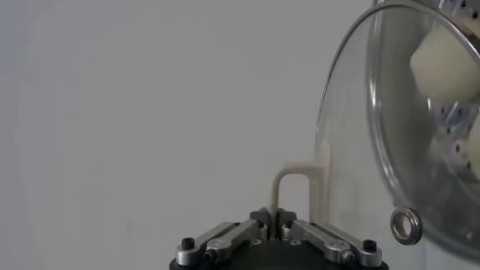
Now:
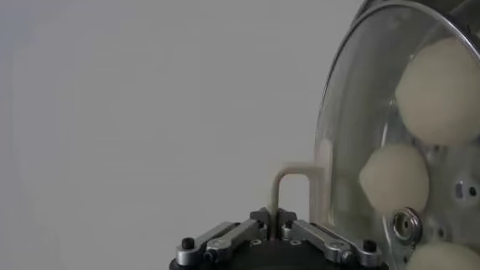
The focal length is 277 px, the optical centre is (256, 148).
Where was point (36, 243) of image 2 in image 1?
[73, 180]
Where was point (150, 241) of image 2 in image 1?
[181, 177]
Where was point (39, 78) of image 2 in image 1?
[66, 17]
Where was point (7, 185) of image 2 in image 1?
[43, 125]
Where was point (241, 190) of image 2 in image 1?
[270, 126]
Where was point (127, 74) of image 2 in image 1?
[152, 9]
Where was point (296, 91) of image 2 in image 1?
[324, 23]
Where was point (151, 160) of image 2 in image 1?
[179, 97]
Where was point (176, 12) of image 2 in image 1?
out of view
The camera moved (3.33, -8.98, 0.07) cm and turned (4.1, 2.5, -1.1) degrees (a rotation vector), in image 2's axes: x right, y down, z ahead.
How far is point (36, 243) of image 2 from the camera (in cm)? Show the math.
In image 1: (73, 180)
Lens distortion: small
With the camera's turn undone = (73, 180) rotated by (-4.1, -2.5, 1.1) degrees = (52, 198)
Parallax in y = 198 - 243 = -45 px
Pixels from centre = 198 - 148 = 50 px
Depth = (focal length * move down - pixels from centre * move ahead) / parallax = (277 * (-8.98) - 50 * 0.07) / (-45) = (-2487.46 - 3.5) / (-45) = -2490.96 / (-45) = 55.4 cm
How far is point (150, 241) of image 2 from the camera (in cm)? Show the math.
In image 1: (181, 177)
Lens distortion: small
With the camera's turn undone = (181, 177) rotated by (-4.1, -2.5, 1.1) degrees = (166, 196)
Parallax in y = 196 - 241 = -45 px
Pixels from centre = 196 - 148 = 48 px
Depth = (focal length * move down - pixels from centre * move ahead) / parallax = (277 * (-8.98) - 48 * 0.07) / (-45) = (-2487.46 - 3.36) / (-45) = -2490.82 / (-45) = 55.4 cm
